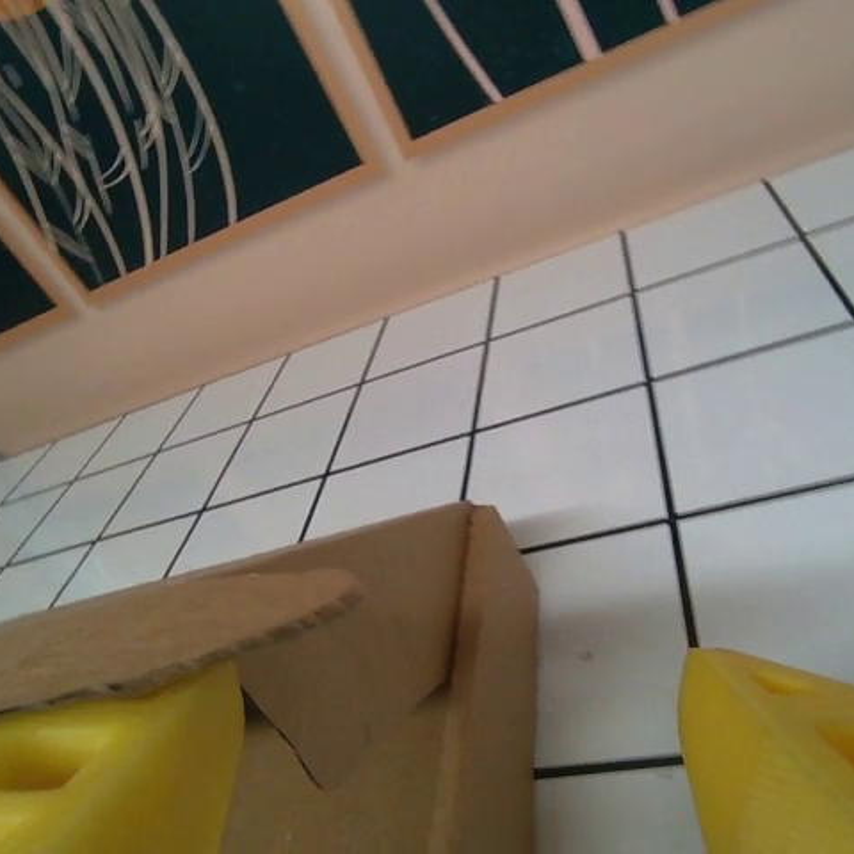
the box near <379, 641> side relative to gripper (left/right): left
remaining stroke from the fingertips to the box near <379, 641> (millimetres): 65
